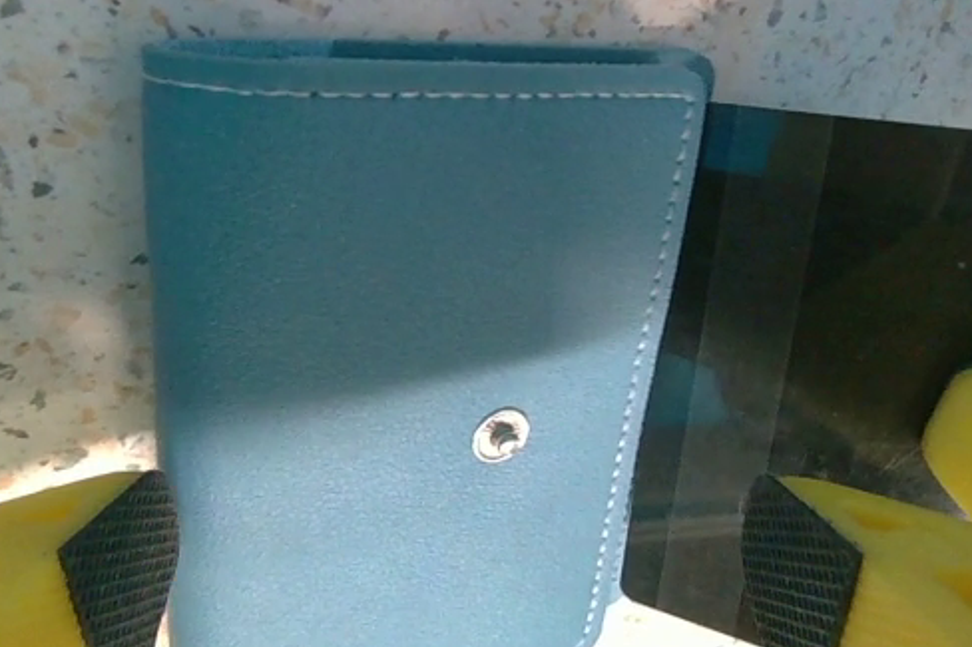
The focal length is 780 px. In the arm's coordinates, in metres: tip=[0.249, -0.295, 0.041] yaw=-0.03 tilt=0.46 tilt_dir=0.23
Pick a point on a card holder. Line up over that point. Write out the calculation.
Card holder: at (415, 241)
Spot straight below the gripper: (415, 450)
Error right in the picture ≈ 0.001 m
Error up in the picture ≈ 0.030 m
Picture right, in the arm's axes = (cos(yaw), sin(yaw)) = (cos(-0.03), sin(-0.03)) = (1.000, -0.030)
Picture up, in the arm's axes = (-sin(yaw), cos(yaw)) = (0.030, 1.000)
Move = error right · picture right + error up · picture up = 0.001 · (1.000, -0.030) + 0.030 · (0.030, 1.000) = (0.002, 0.030) m
Goal = tip + move = (0.249, -0.295) + (0.002, 0.030) = (0.251, -0.265) m
Distance to move = √(0.002² + 0.030²) = 0.030 m
Already lined up (within 0.02 m)? 0.030 ≥ 0.02, so no
